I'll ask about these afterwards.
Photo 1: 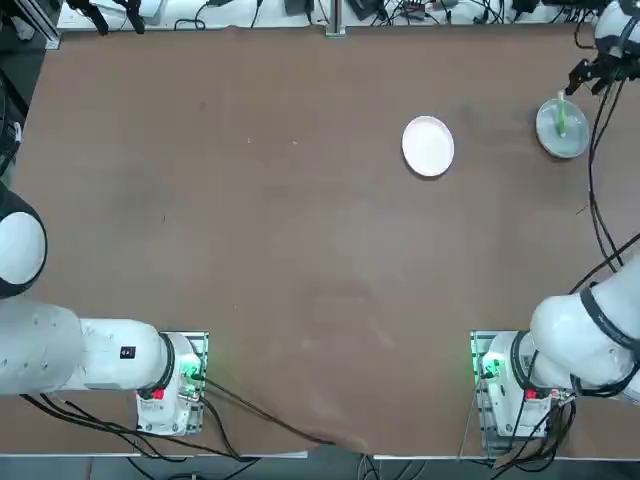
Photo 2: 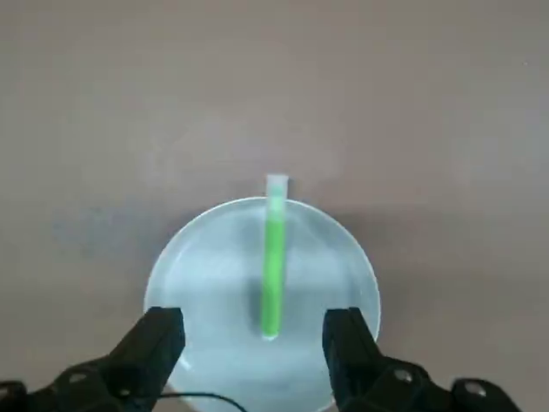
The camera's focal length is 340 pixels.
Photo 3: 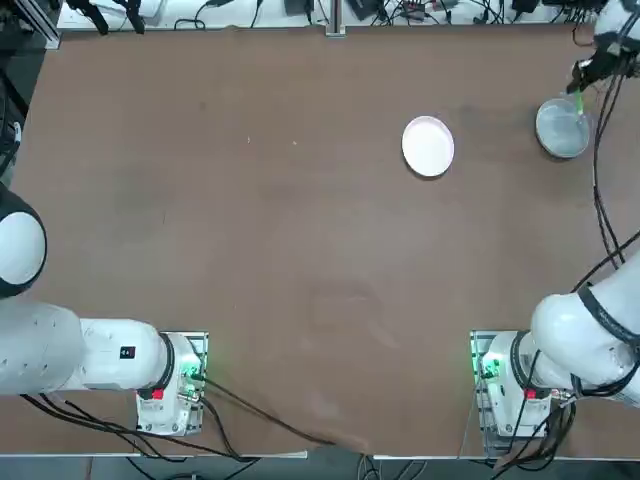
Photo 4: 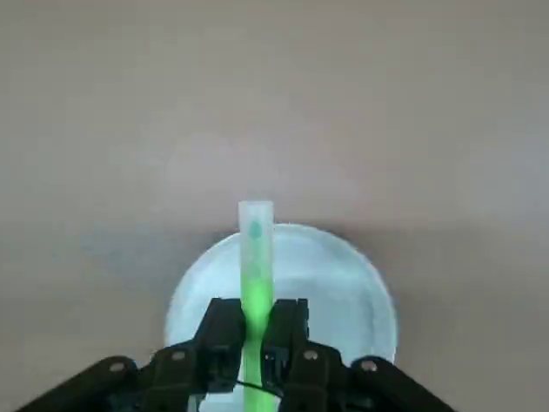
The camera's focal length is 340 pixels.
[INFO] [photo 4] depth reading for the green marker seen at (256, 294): 13 cm
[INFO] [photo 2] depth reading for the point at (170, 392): 28 cm
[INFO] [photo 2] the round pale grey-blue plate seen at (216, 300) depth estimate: 28 cm
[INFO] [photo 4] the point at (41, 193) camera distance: 29 cm
